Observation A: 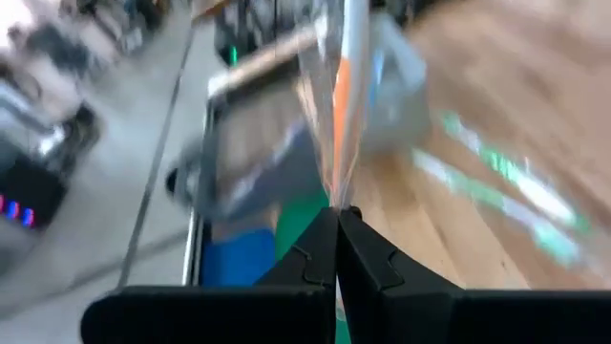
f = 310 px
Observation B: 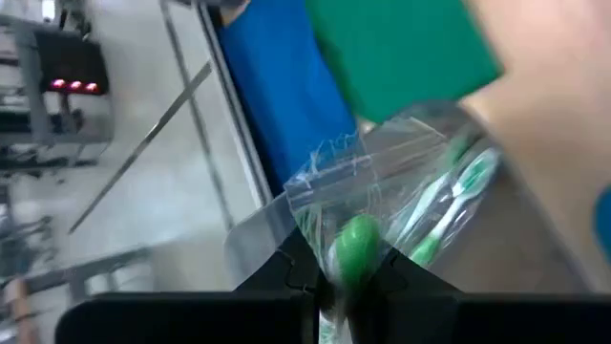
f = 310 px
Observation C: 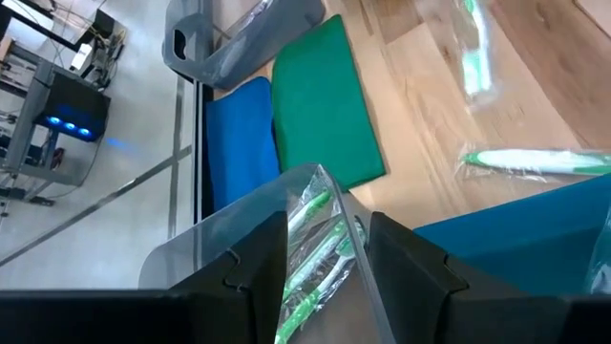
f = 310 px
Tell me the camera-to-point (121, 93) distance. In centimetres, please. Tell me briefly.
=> Roughly 310.5 cm.
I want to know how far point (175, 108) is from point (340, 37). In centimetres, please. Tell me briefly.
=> Estimated: 228.7 cm.
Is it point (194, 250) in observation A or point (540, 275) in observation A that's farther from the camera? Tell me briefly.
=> That's point (194, 250) in observation A.
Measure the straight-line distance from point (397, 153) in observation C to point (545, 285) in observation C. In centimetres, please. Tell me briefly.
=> 12.9 cm
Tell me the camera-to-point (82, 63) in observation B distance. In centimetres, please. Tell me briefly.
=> Maybe 279.5 cm.
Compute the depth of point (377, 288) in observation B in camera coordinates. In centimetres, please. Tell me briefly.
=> It's about 6.1 cm away.
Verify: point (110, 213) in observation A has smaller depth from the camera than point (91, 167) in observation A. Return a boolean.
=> True
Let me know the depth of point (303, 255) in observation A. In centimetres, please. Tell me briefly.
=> About 7.2 cm from the camera.
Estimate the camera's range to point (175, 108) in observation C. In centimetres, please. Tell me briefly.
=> Close to 233.6 cm.
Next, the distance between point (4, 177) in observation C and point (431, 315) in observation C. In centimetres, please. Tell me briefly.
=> Estimated: 409.5 cm.
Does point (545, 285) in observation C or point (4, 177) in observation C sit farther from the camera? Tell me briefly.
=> Point (4, 177) in observation C lies farther out.
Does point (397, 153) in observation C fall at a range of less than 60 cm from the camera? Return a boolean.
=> True
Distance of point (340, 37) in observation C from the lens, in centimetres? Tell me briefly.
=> Looks like 33.1 cm.
